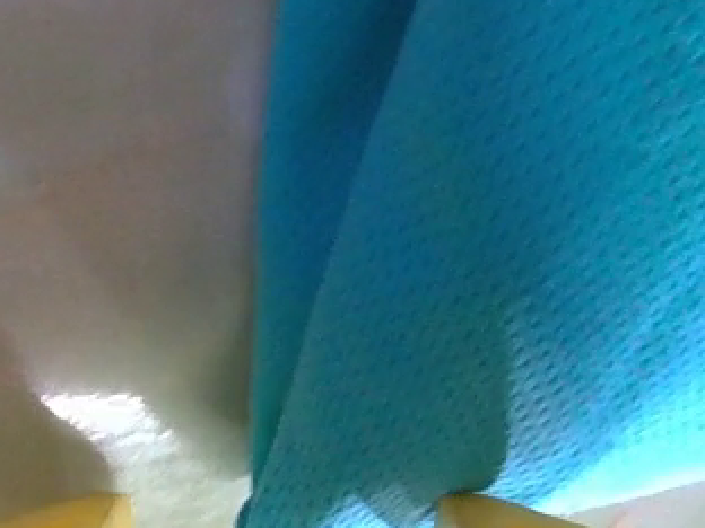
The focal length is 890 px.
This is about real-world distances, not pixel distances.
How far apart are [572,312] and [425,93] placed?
0.03 meters

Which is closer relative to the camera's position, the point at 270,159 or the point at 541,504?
the point at 270,159

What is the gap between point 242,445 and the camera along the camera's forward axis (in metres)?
0.10

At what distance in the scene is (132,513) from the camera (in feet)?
0.31

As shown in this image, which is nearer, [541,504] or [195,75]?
[195,75]

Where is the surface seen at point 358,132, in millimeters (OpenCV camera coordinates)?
(0, -13, 86)

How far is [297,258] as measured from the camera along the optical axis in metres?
0.09

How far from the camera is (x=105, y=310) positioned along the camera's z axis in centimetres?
8.3

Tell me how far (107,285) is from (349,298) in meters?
0.02

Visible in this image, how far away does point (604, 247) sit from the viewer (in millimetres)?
92

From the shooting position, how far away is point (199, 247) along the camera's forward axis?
0.283 ft

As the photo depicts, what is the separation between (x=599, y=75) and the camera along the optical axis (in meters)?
0.08

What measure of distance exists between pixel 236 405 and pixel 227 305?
13mm

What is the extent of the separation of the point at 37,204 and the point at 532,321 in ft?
0.16

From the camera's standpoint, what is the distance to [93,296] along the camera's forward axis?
0.269 ft

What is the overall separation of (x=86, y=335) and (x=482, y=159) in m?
0.04

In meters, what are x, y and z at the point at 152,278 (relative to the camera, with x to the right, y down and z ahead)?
(-0.019, 0.001, 0.085)

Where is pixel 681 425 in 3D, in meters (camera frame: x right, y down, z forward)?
(0.041, 0.020, 0.117)

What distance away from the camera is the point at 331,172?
3.42 inches

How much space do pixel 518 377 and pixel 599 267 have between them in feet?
0.05
